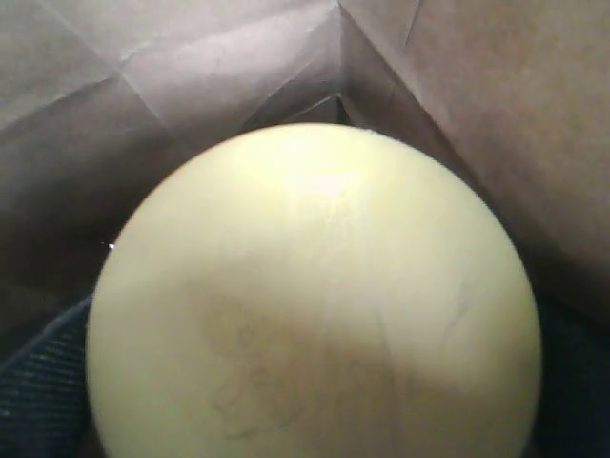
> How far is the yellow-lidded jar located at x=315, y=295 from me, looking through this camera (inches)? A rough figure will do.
3 inches
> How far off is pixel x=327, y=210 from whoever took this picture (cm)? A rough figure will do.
8 centimeters
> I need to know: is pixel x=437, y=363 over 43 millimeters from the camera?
Yes
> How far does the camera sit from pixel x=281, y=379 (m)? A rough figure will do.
0.07 meters
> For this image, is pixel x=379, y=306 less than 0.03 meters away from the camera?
No
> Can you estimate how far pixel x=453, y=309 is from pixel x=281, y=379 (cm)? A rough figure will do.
3 centimeters
